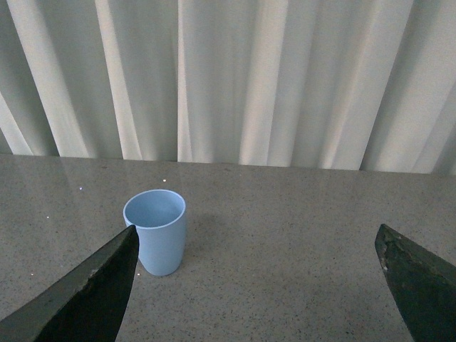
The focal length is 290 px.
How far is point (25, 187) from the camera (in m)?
0.588
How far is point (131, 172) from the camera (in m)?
0.645
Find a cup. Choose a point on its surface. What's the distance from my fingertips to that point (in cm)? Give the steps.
Where the fingertips would meet: at (252, 235), depth: about 10.2 cm
Cup: at (155, 211), depth: about 41.7 cm
Forward = object depth - fingertip depth = 41.7 - 10.2 = 31.5 cm
Right of the fingertips: about -11.5 cm
Down from the fingertips: about 3.3 cm
Distance = sqrt(forward^2 + right^2 + down^2) = sqrt(31.5^2 + (-11.5)^2 + 3.3^2) = 33.7 cm
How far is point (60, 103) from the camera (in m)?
0.607
